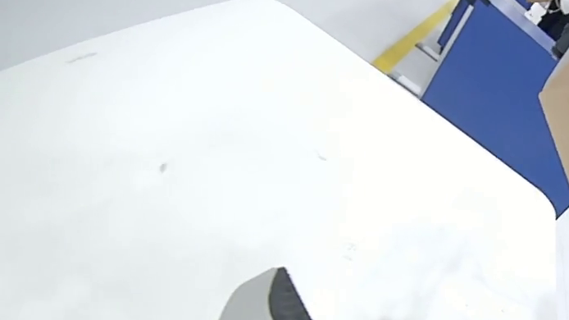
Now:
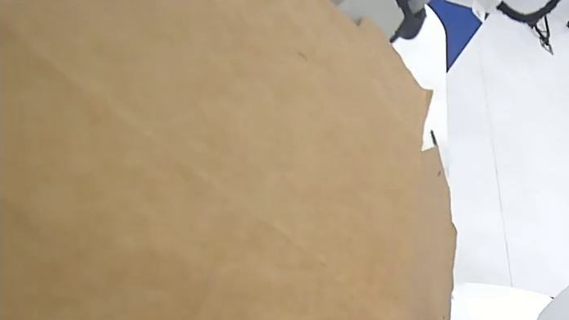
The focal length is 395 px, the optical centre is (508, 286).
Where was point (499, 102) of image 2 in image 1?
out of view
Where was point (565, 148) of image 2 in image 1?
out of view
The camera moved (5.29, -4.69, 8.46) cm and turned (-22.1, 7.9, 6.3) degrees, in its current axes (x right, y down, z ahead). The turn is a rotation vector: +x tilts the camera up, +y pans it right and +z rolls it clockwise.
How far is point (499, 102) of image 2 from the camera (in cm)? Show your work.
In image 1: out of view, so can't triangulate
Depth ≈ 206.2 cm
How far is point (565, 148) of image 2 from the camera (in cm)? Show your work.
In image 1: out of view, so can't triangulate
Depth ≈ 233.0 cm
